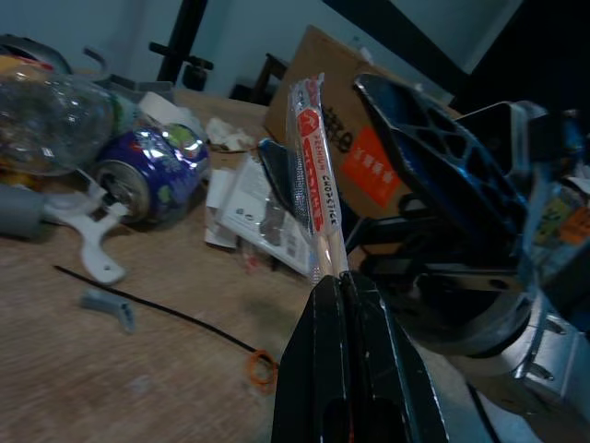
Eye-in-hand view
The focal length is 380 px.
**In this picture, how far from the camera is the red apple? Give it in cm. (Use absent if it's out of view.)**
absent

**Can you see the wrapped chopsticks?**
yes

